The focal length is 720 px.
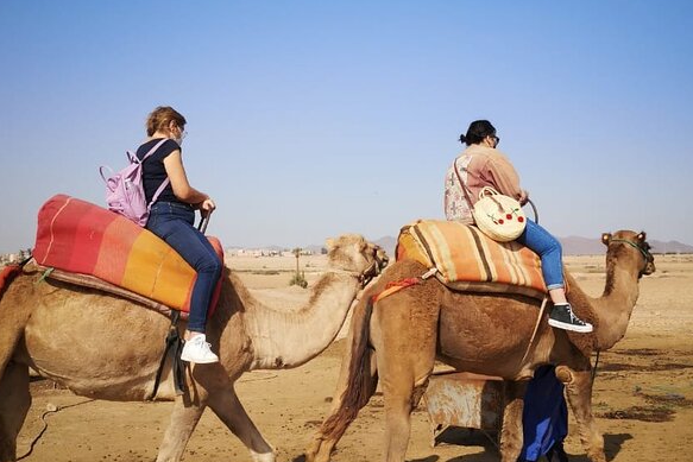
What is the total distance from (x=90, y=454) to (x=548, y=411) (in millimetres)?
5287

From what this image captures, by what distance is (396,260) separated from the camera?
20.8 feet

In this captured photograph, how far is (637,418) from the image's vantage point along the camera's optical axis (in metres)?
9.83

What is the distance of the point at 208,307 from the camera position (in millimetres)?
5613

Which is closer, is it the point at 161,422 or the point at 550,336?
the point at 550,336

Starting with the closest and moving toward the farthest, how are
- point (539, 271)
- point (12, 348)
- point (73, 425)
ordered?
point (12, 348)
point (539, 271)
point (73, 425)

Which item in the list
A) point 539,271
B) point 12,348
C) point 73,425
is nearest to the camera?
point 12,348

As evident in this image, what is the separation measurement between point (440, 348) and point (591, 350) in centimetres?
185

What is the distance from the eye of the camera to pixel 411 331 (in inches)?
221

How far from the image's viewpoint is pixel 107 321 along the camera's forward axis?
5.38m

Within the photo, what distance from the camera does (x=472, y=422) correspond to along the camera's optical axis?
7.75 metres

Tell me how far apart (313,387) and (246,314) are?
23.9ft

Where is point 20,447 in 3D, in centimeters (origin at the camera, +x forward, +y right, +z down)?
(884, -394, 262)

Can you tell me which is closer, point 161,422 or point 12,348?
point 12,348

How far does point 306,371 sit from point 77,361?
9.89 m

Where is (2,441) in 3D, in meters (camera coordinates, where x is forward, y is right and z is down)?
(5.54, -2.60, 1.59)

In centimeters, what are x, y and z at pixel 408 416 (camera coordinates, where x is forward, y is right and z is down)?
(560, 48, 144)

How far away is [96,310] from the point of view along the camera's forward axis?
17.7 ft

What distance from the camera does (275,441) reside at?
9.31 metres

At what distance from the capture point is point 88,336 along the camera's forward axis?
17.5 feet

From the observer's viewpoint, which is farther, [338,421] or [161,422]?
[161,422]

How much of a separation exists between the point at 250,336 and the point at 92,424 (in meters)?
5.20

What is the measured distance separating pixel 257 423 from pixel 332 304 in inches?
184
